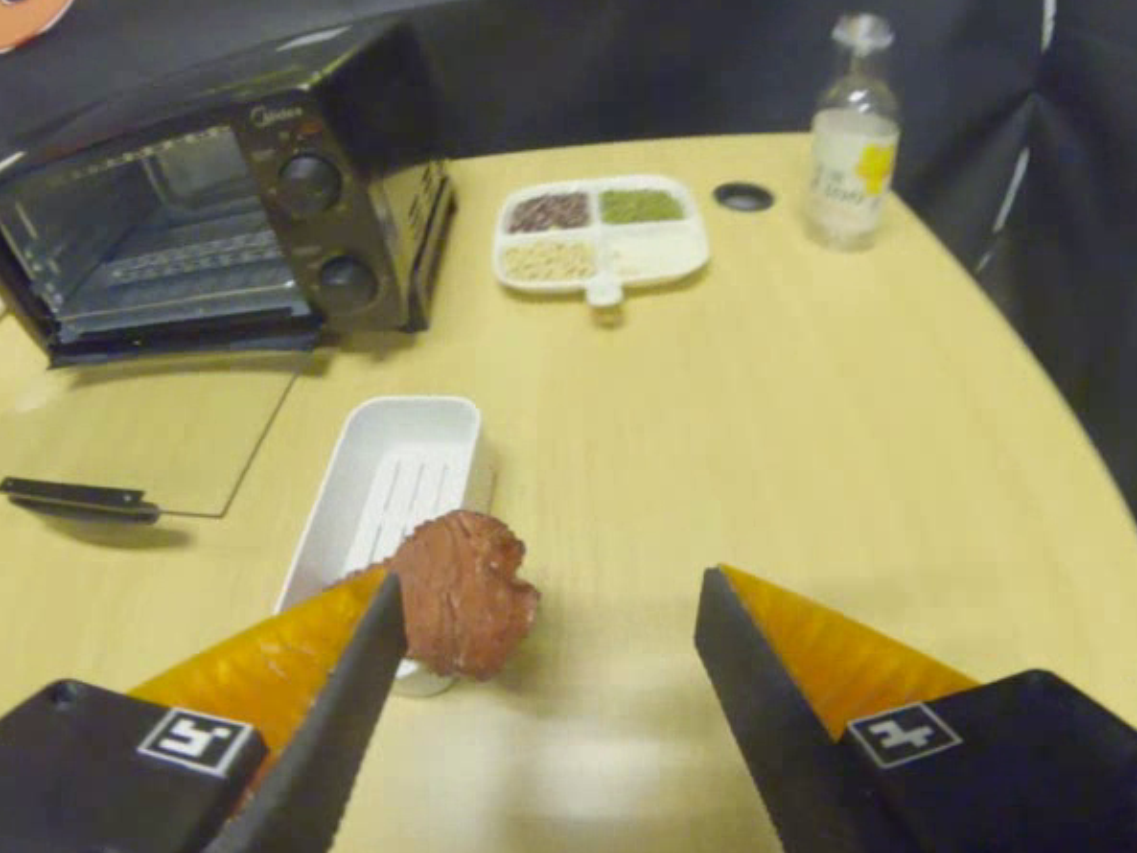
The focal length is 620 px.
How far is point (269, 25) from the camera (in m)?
0.567
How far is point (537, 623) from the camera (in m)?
0.237
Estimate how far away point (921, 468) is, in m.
0.276
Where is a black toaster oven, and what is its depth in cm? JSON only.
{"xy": [225, 219], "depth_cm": 49.8}
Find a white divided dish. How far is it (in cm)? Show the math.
Pixel: (601, 257)
Opposite edges: (493, 251), (703, 232)
Span in the image = sqrt((703 - 493)^2 + (251 - 232)^2) = 211 px
Physical span: about 15.9 cm
Depth = focal length * physical span / span in the image = 620 * 15.9 / 211 = 46.7 cm
